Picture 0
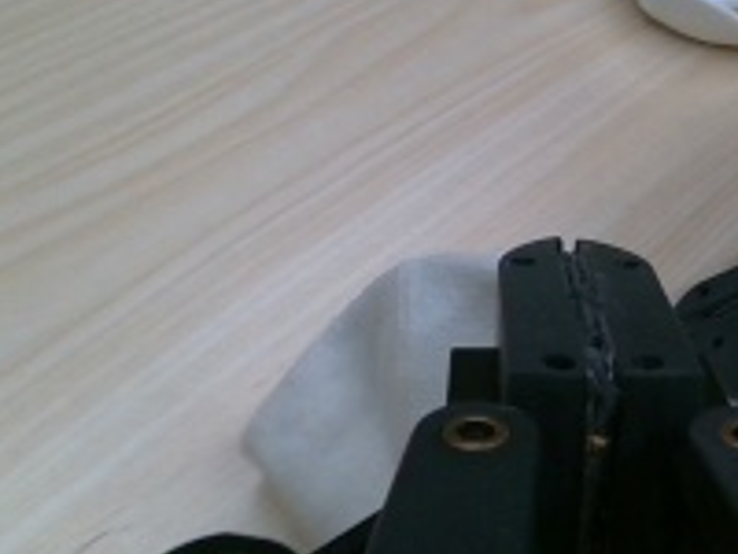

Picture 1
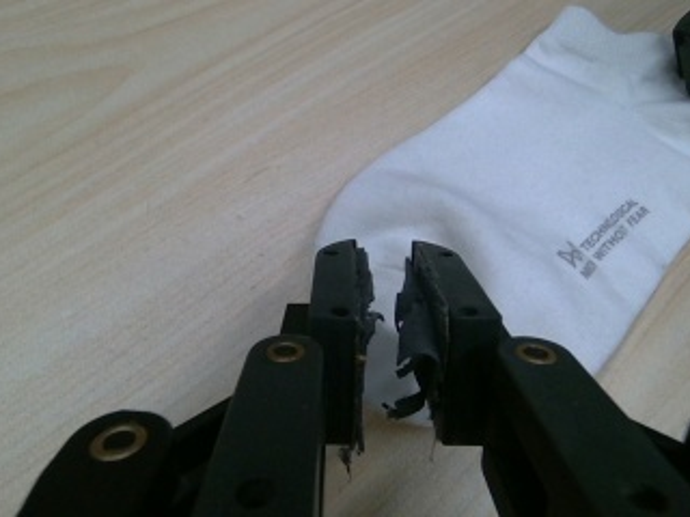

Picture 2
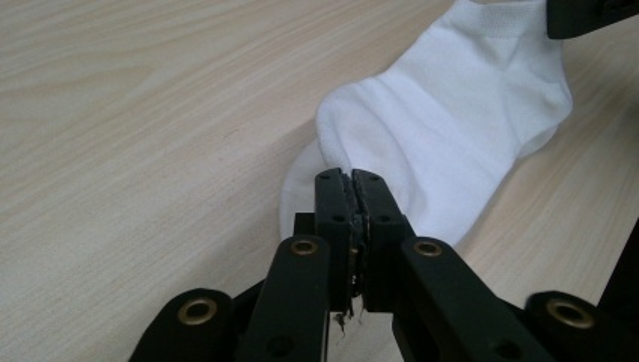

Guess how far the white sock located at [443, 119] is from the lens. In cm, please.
15.9 cm
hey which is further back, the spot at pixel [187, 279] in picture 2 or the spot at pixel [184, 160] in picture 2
the spot at pixel [184, 160] in picture 2
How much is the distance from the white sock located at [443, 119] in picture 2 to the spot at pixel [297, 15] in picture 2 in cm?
12.5 cm
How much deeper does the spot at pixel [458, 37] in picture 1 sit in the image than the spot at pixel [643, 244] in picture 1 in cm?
3.9 cm
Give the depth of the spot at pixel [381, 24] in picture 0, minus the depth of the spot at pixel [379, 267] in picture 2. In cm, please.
18.8 cm
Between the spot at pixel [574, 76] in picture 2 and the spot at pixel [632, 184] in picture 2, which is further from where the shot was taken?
the spot at pixel [574, 76] in picture 2
